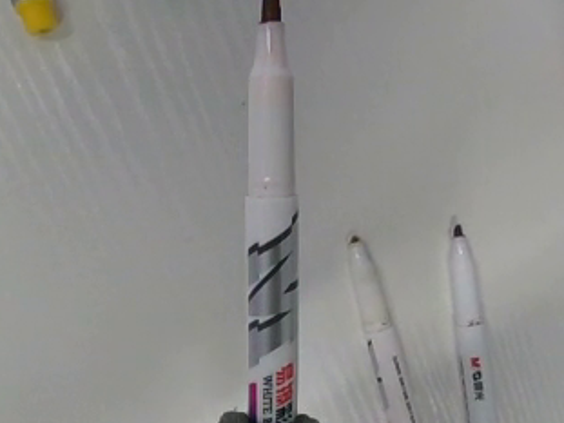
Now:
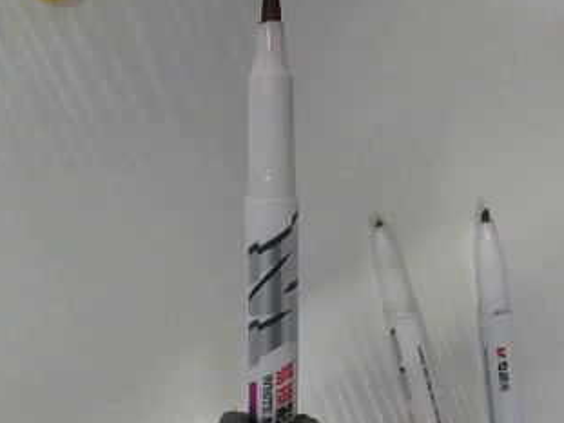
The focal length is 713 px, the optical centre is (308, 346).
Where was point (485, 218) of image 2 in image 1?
[457, 233]
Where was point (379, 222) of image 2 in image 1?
[355, 238]
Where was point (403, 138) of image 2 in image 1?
[377, 158]
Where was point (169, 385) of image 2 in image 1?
[155, 396]
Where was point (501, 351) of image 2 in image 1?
[475, 361]
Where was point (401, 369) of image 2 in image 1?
[378, 379]
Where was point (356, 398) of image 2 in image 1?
[335, 407]
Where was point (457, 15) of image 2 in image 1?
[427, 40]
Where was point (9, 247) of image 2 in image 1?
[2, 266]
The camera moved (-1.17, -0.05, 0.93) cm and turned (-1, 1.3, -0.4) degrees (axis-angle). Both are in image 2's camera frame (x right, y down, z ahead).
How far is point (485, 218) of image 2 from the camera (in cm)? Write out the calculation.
Match in image 1: (457, 233)
Lens distortion: small
With the camera's turn undone = (457, 233) rotated by (1, -1.3, 0.4) degrees = (441, 222)
Disparity in x = 441 - 485 = -44 px
Pixels from centre = 441 - 308 = 133 px
Depth = (focal length · move right - pixels from centre · move ahead) / disparity = (713 · (-1.17) - 133 · 0.93) / (-44) = (-834.21 - 123.69) / (-44) = -957.9 / (-44) = 21.8 cm
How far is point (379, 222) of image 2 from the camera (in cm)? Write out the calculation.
Match in image 1: (355, 238)
Lens distortion: small
With the camera's turn undone = (355, 238) rotated by (1, -1.3, 0.4) degrees = (340, 226)
Disparity in x = 340 - 379 = -39 px
Pixels from centre = 340 - 308 = 32 px
Depth = (focal length · move right - pixels from centre · move ahead) / disparity = (713 · (-1.17) - 32 · 0.93) / (-39) = (-834.21 - 29.76) / (-39) = -863.97 / (-39) = 22.2 cm
